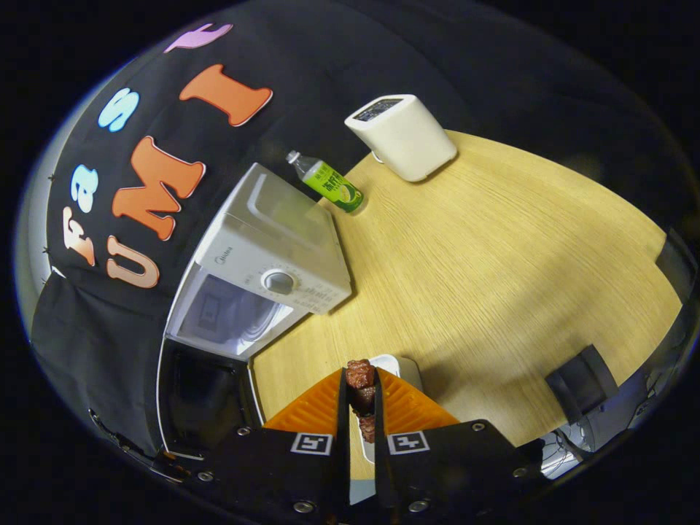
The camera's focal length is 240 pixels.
Please report how much more distance separates the camera from the green bottle at (326, 181) than from the white box-shaped appliance at (402, 135). Answer in inches. No need to be exact. Don't use digits.
Answer: five inches
Could you estimate how much farther the surface at (419, 164) is from the camera than the food at (361, 394) (inches)? No need to be exact. Don't use digits.
Answer: eleven inches
Which is nearer in depth, the surface at (203, 345) or the small white plate at (399, 364)?
Answer: the small white plate at (399, 364)
What distance is there between the green bottle at (326, 181) and the surface at (203, 345) (inches)? No need to be exact. Don't use digits.
Answer: twenty-one inches
Estimate the camera's range to the surface at (238, 233). Answer in inches. No need to be exact. Don't use digits.
Answer: ten inches
Which is nearest the camera out of the surface at (289, 294) and the surface at (320, 227)?
Answer: the surface at (289, 294)
Checking: how far is the surface at (339, 412) from my camera right now (inches)? No need to be exact. Don't use digits.
Answer: three inches
how far the white box-shaped appliance at (402, 135) from the small white plate at (399, 364)
Answer in inches. No need to be exact. Don't use digits.
Answer: fifteen inches
